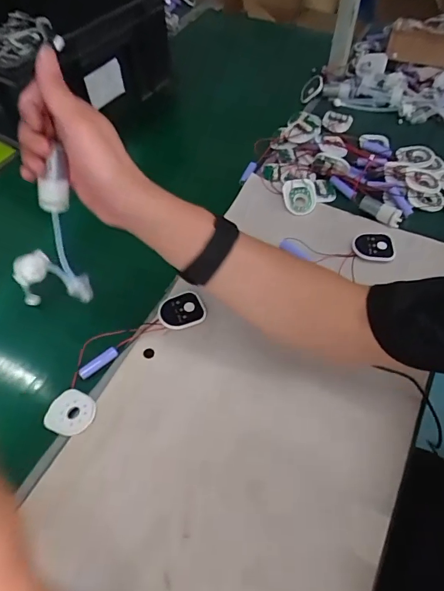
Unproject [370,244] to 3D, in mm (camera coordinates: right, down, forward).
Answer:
(214, -74, 599)

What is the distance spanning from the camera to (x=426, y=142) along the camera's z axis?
2.456ft

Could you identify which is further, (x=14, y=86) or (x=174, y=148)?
(x=174, y=148)

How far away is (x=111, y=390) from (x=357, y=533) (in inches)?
11.68

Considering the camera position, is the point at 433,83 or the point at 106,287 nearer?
the point at 106,287

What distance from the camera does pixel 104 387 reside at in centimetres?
48.6

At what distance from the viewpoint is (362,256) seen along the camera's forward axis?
59.3cm

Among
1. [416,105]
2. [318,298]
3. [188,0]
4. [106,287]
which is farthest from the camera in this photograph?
[188,0]

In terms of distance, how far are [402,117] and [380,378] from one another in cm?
54.3

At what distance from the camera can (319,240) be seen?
62.4 cm

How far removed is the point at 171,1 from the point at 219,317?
101.6 centimetres

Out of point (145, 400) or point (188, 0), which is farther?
point (188, 0)

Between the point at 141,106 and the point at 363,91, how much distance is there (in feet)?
1.473

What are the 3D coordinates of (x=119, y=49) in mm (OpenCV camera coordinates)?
(-179, -429, 723)

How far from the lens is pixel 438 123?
0.767 meters

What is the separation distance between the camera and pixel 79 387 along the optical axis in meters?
0.491

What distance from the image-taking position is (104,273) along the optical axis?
557 mm

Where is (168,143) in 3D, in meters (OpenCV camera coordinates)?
(-0.134, -0.380, 1.036)

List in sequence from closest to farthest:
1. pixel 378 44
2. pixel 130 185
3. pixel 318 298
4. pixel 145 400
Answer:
1. pixel 130 185
2. pixel 318 298
3. pixel 145 400
4. pixel 378 44

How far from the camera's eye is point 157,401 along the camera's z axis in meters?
0.490

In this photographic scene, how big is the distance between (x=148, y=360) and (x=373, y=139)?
0.548 meters

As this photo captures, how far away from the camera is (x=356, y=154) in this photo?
695mm

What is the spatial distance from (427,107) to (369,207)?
308 millimetres
